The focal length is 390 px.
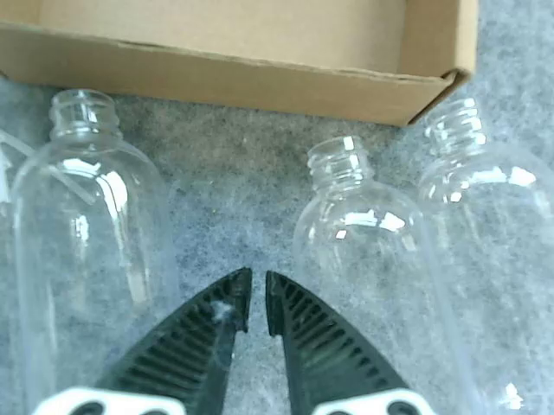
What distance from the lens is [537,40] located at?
0.517 ft

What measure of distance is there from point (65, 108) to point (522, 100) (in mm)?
167

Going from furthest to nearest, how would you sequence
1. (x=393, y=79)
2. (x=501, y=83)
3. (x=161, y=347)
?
(x=501, y=83)
(x=393, y=79)
(x=161, y=347)

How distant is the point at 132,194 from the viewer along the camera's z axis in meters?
0.14

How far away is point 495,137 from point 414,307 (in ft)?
0.24

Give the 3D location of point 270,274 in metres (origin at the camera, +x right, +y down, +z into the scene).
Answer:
(-0.005, 0.021, 0.125)

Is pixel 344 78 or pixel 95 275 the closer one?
pixel 344 78

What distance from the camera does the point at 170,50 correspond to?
0.352ft

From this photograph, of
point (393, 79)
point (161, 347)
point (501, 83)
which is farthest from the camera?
point (501, 83)

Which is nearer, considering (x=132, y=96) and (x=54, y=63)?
(x=54, y=63)

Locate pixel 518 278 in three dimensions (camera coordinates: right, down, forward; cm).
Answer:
(8.4, 2.6, 14.2)

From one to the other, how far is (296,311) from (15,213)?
0.340ft

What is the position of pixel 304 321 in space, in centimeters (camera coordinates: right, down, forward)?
(0.4, 2.9, 10.1)

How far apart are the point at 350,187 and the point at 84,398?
0.10 meters

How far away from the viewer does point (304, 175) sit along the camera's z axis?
14.4 cm

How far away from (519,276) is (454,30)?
9.0 centimetres

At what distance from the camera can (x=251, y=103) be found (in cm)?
14.0

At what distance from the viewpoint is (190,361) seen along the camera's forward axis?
8.6 cm

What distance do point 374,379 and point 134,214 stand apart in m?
0.10

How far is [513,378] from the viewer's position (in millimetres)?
136

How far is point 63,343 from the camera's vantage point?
0.425 ft

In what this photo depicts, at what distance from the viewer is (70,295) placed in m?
0.13
